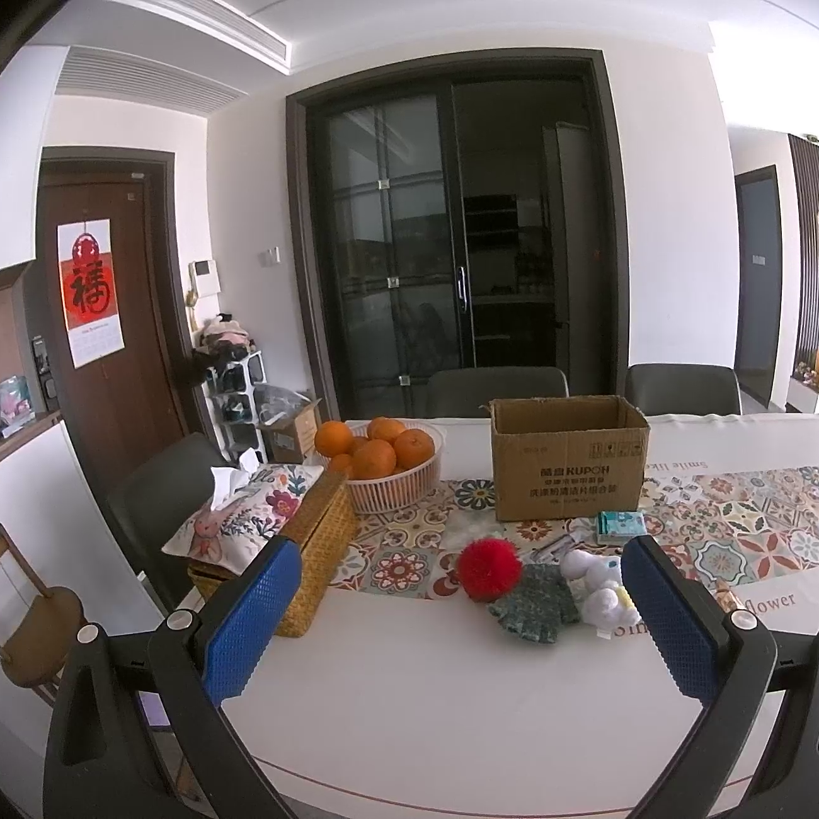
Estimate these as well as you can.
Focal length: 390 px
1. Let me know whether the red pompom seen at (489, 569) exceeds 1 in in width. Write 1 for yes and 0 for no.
1
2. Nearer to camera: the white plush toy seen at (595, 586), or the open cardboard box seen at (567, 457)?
The white plush toy is closer to the camera.
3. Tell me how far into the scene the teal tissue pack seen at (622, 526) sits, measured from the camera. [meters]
Looks like 0.505 m.
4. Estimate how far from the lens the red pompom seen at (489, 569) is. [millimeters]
Looks like 418 mm.
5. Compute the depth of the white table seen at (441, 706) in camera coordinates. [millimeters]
313 mm, roughly.
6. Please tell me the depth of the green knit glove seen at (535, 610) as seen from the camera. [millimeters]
Somewhere near 390 mm.
